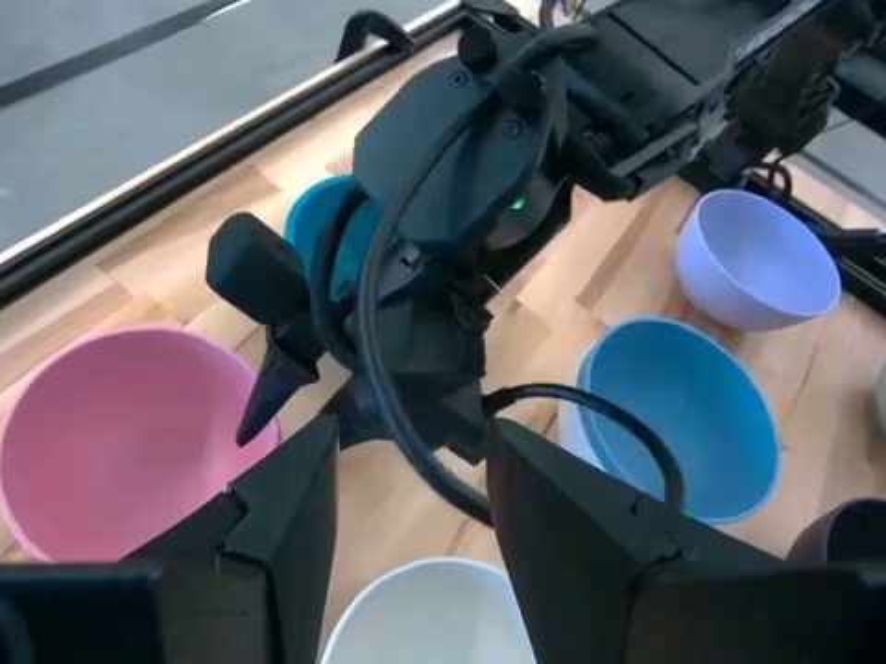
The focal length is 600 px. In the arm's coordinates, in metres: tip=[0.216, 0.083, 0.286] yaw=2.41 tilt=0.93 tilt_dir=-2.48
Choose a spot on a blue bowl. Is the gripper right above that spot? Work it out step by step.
Blue bowl: pixel (656, 367)
Spot straight below the gripper: (259, 631)
Gap right in the picture ≈ 0.286 m
Gap up in the picture ≈ 0.189 m
Picture right, in the arm's axes = (cos(yaw), sin(yaw)) = (cos(2.41), sin(2.41)) = (-0.744, 0.668)
Picture up, in the arm's axes = (-sin(yaw), cos(yaw)) = (-0.668, -0.744)
Move = gap right × picture right + gap up × picture up = 0.286 × (-0.744, 0.668) + 0.189 × (-0.668, -0.744) = (-0.339, 0.050) m
Target = tip + move = (0.216, 0.083) + (-0.339, 0.050) = (-0.123, 0.133) m
Length of the move = √((-0.339)² + 0.050²) = 0.343 m
Lined up (within 0.02 m)? 0.343 ≥ 0.02, so no
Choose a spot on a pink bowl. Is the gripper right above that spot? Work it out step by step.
Pink bowl: pixel (119, 452)
Spot straight below the gripper: (259, 631)
Gap right in the picture ≈ -0.101 m
Gap up in the picture ≈ 0.101 m
Picture right, in the arm's axes = (cos(yaw), sin(yaw)) = (cos(2.41), sin(2.41)) = (-0.744, 0.668)
Picture up, in the arm's axes = (-sin(yaw), cos(yaw)) = (-0.668, -0.744)
Move = gap right × picture right + gap up × picture up = -0.101 × (-0.744, 0.668) + 0.101 × (-0.668, -0.744) = (0.008, -0.143) m
Target = tip + move = (0.216, 0.083) + (0.008, -0.143) = (0.224, -0.060) m
Length of the move = √(0.008² + (-0.143)²) = 0.143 m
Lined up (within 0.02 m)? 0.143 ≥ 0.02, so no
